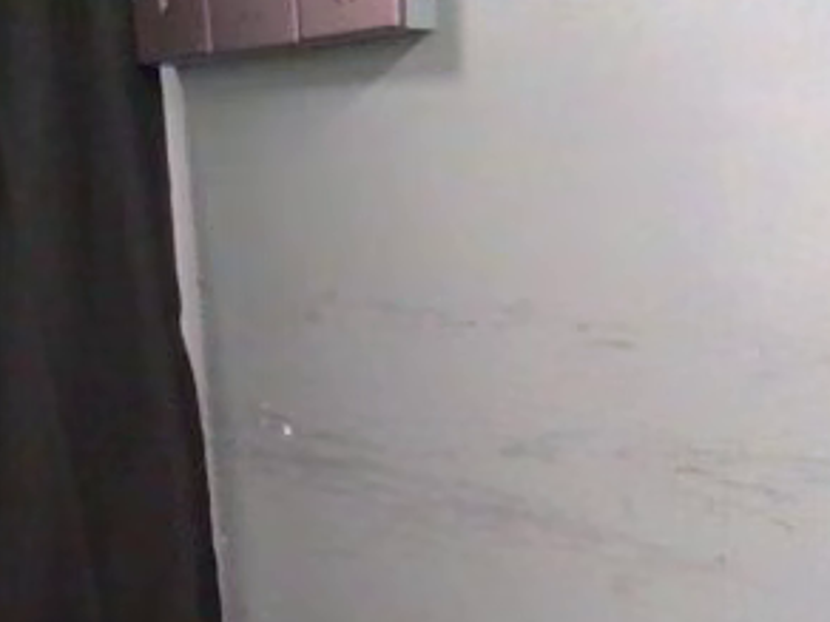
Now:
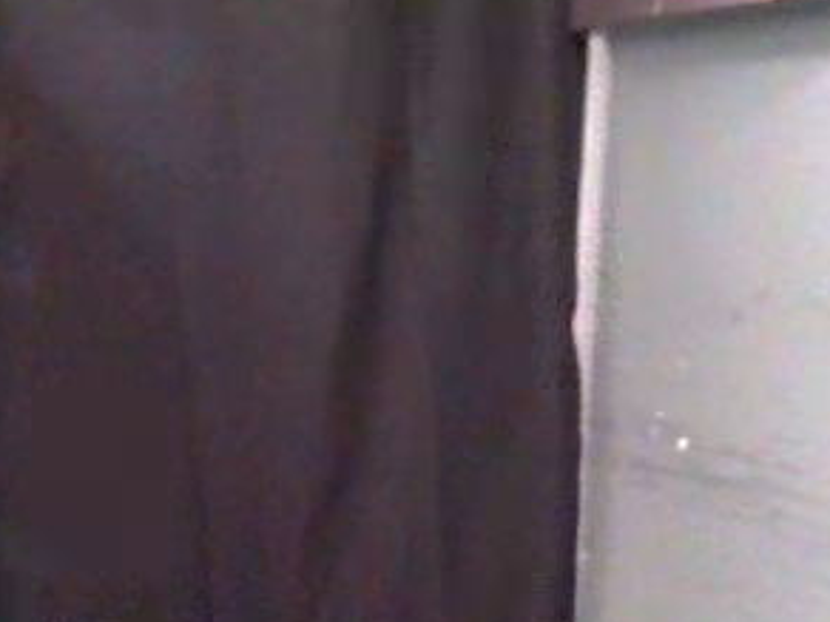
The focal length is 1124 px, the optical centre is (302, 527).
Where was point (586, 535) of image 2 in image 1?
[222, 522]
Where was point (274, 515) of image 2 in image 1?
out of view
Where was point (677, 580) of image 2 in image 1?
[300, 554]
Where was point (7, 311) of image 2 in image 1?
out of view
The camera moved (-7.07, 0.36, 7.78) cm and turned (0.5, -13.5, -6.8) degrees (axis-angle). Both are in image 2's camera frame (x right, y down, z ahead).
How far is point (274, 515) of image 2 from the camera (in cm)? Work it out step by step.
Same point in image 1: out of view, so can't triangulate
Depth by eye ~ 93.2 cm
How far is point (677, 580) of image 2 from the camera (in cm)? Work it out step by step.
Same point in image 1: (300, 554)
Lens distortion: small
Corrected for the turn = (300, 554) rotated by (-0.5, 13.5, 6.8) degrees = (565, 580)
Shift in x = 565 - 677 = -112 px
Pixels from centre = 565 - 302 = 263 px
Depth = (focal length * move right - pixels from centre * move ahead) / shift = (1124 * (-7.07) - 263 * 7.78) / (-112) = (-7946.68 - 2046.14) / (-112) = -9992.82 / (-112) = 89.2 cm
